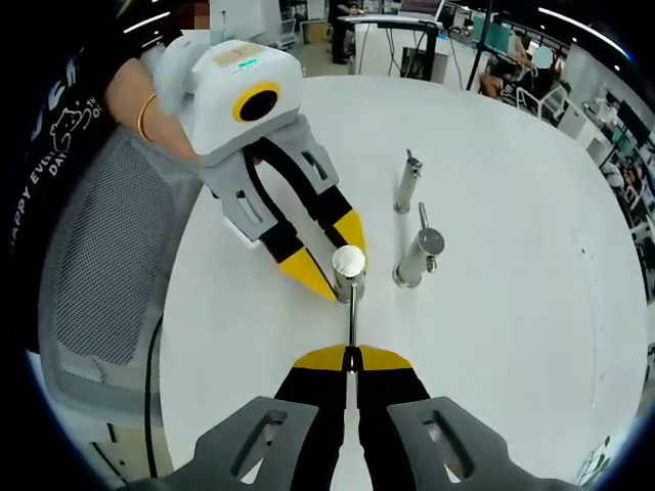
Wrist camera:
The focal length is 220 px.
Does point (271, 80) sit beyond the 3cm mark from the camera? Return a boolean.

True

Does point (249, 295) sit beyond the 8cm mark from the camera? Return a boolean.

True

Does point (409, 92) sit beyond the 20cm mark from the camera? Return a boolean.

True

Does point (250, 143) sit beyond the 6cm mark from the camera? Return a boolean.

True

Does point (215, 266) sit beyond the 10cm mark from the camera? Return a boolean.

True

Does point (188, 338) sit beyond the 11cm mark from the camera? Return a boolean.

True

